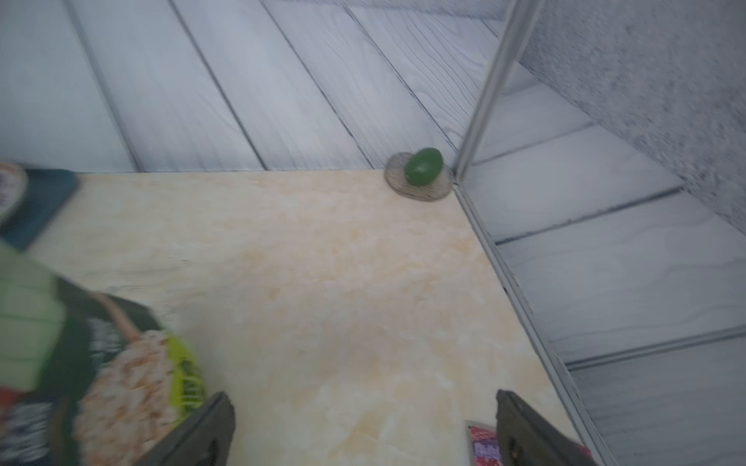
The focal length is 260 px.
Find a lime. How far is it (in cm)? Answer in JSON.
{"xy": [423, 167], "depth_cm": 49.9}
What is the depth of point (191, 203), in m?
0.45
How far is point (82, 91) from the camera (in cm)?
40.5
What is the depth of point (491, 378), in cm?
32.2
